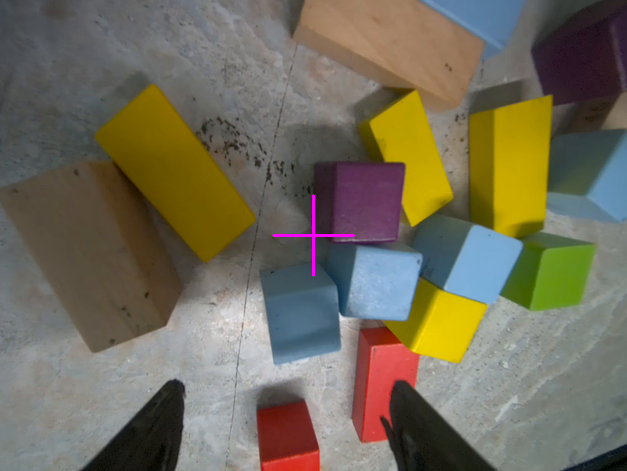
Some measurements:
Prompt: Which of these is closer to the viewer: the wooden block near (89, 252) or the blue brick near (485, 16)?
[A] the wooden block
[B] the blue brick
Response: [A] the wooden block

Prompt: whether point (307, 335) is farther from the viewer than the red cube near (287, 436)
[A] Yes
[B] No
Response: [B] No

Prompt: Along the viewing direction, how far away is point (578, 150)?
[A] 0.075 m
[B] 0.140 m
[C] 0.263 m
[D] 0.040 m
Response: [B] 0.140 m

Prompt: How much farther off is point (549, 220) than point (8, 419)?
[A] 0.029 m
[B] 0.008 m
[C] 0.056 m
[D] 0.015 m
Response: [C] 0.056 m

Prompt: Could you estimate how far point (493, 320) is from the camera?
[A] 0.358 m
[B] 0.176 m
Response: [B] 0.176 m

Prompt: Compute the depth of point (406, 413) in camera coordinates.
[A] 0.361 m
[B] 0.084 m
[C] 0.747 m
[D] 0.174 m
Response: [B] 0.084 m

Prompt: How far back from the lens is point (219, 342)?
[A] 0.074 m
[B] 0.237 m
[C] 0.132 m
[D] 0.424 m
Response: [C] 0.132 m

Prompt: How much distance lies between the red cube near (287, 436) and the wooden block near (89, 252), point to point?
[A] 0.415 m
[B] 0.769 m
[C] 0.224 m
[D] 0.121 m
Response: [D] 0.121 m

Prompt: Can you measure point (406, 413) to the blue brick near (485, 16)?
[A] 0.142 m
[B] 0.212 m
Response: [A] 0.142 m

